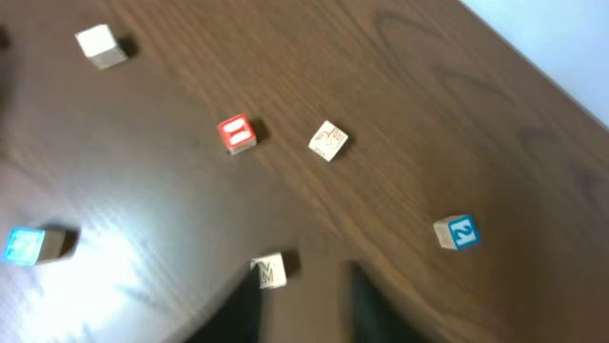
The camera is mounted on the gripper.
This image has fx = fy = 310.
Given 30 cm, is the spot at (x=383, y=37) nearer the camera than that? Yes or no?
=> No
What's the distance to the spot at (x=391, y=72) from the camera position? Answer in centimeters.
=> 38.8 cm
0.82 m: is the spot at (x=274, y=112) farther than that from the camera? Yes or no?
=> No
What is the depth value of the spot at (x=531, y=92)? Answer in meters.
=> 0.401 m
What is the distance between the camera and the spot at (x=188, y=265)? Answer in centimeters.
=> 32.7 cm
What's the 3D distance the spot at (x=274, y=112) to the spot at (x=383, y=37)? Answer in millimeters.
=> 175 mm
